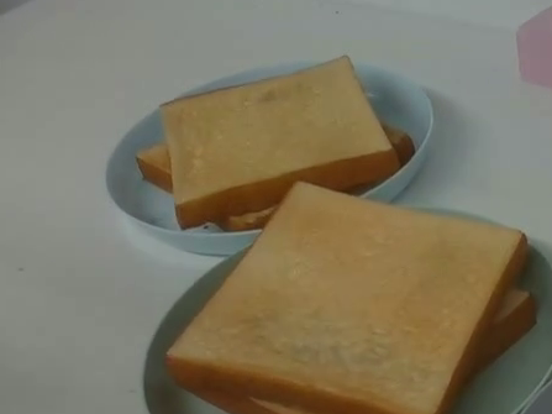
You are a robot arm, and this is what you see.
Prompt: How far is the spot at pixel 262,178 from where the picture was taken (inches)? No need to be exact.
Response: 23 in

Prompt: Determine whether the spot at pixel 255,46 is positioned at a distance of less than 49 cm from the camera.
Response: no

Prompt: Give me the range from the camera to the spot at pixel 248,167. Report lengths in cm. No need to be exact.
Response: 60 cm

